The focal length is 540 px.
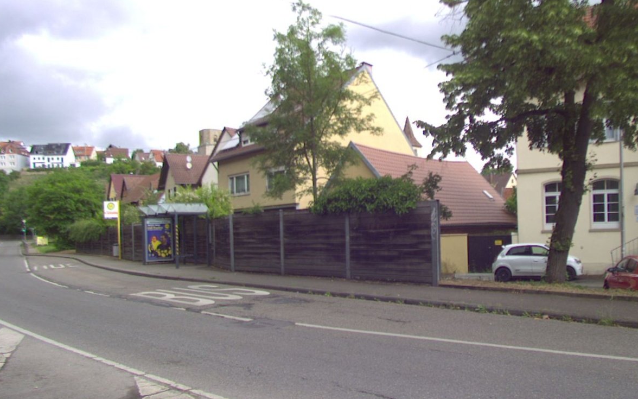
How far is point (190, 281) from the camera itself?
1812cm

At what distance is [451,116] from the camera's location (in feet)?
51.4

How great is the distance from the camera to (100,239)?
41.0m

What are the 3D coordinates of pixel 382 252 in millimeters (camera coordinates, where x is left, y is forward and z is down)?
(-1715, 14354, 1375)

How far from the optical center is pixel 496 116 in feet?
57.0

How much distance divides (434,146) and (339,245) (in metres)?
3.89

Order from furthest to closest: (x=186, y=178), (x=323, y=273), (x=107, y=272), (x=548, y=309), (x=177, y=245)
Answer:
(x=186, y=178), (x=177, y=245), (x=107, y=272), (x=323, y=273), (x=548, y=309)

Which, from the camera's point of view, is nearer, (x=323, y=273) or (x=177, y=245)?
(x=323, y=273)

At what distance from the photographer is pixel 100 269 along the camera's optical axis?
27.5 metres

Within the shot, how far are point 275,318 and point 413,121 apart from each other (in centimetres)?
764

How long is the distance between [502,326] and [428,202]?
7.58m

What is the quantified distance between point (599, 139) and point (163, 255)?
19764 mm

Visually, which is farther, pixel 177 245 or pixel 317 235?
pixel 177 245

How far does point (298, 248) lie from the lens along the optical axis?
55.7ft

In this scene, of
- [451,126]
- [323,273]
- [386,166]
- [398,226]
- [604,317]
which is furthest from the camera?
[386,166]

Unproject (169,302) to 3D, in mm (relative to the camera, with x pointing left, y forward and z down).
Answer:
(3663, 13355, 2469)

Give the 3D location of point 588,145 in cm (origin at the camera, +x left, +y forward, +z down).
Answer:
(-659, 1302, -127)

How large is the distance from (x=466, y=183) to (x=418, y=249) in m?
23.9

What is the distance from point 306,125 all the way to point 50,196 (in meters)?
37.2

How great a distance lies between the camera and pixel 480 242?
25.5 meters

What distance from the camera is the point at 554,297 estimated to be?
34.5ft

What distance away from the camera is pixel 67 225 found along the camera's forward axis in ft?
161

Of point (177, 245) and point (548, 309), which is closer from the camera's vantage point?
point (548, 309)
